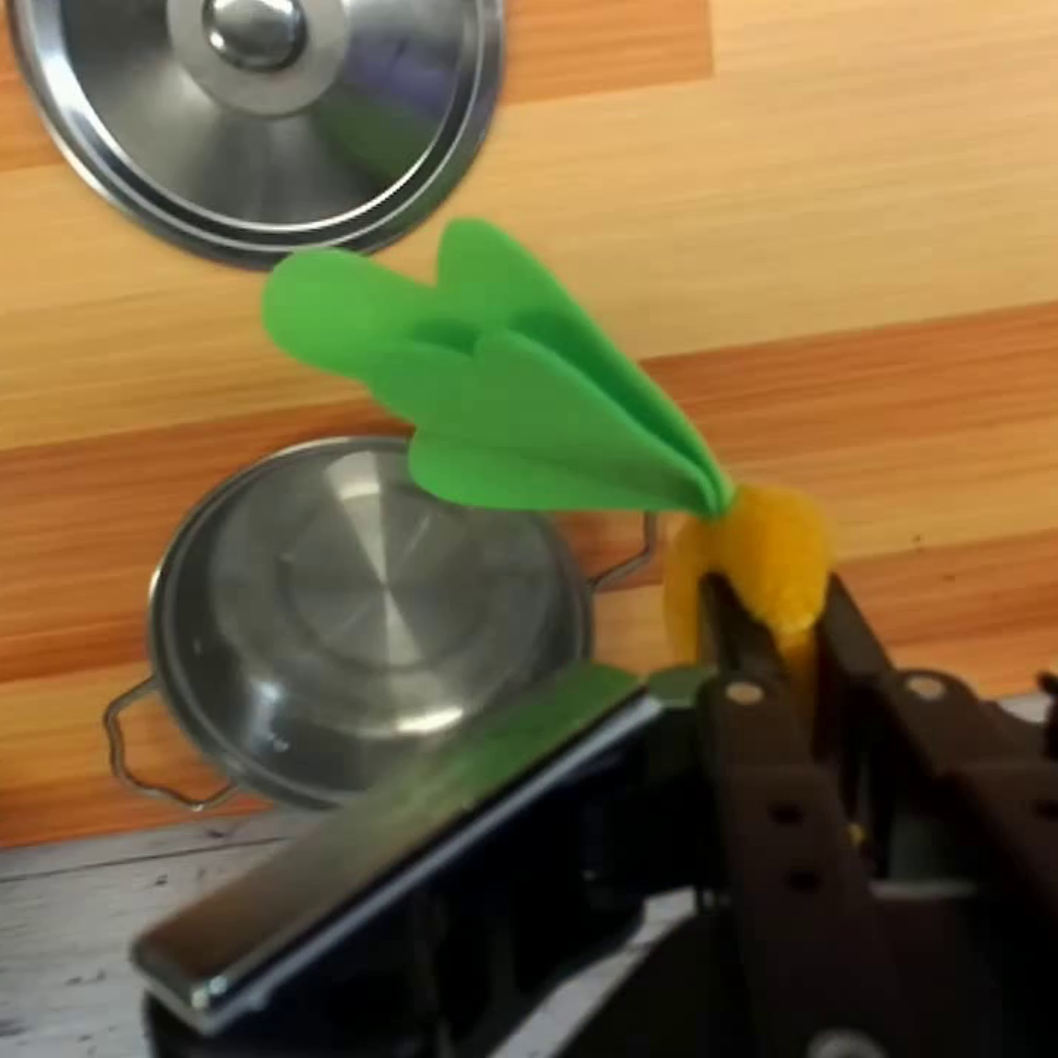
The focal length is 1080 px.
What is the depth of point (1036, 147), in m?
0.24
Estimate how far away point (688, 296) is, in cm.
24.9
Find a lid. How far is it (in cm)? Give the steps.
Location: (272, 122)
Edge pixels: (53, 132), (484, 132)
Apparent size = 484 - 53 = 431 px
Physical size: about 8.9 cm
Depth = focal length * physical size / apparent size = 1080 * 8.9 / 431 = 22.3 cm
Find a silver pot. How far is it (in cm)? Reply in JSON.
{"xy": [363, 612], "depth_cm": 26.5}
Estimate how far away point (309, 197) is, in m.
0.23
